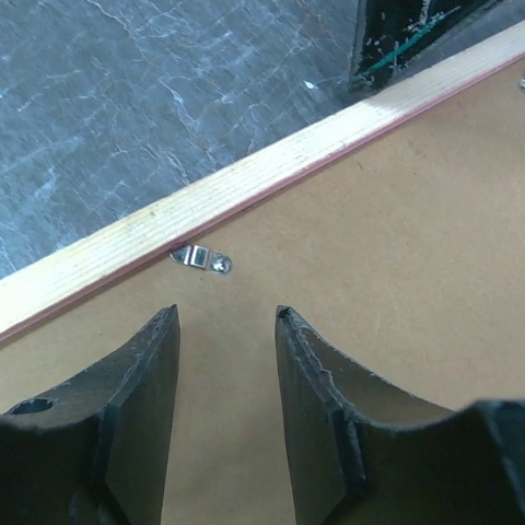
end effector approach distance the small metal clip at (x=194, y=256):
30 mm.
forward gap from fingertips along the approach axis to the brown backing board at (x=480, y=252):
54 mm.
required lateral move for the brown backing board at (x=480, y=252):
Right.
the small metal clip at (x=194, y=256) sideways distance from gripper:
Left: 12 mm.
